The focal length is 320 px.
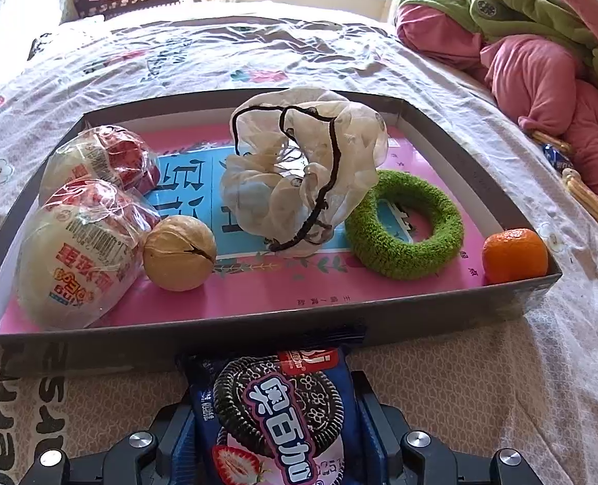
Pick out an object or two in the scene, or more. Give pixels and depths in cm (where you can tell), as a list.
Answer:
- shallow grey tray (236,327): 9.7 cm
- green fuzzy ring (403,230)
- blue cookie packet (281,431): 8.2 cm
- walnut (180,253): 12.0 cm
- patterned bedspread (468,391): 12.0 cm
- sheer cream scrunchie (303,169)

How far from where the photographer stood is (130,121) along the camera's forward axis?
0.242 m

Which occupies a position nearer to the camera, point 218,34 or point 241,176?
point 241,176

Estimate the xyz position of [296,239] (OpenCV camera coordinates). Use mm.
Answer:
(-1, -1, 123)

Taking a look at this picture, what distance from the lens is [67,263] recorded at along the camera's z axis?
0.307 ft

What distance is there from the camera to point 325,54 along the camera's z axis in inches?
19.24

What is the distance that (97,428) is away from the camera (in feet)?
0.290

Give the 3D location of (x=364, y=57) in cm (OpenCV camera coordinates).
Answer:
(12.0, -34.0, 50.0)

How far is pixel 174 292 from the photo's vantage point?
0.446 ft

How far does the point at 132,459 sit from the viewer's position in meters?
0.057

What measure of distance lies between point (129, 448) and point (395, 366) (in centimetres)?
10.7

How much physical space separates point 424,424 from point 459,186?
7.04 inches

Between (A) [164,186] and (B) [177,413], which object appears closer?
(B) [177,413]

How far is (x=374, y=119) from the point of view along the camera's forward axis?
0.127 meters

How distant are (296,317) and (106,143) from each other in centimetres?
14.1

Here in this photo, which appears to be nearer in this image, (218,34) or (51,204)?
(51,204)

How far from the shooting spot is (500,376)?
4.93 inches

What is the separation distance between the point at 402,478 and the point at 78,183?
0.164 m
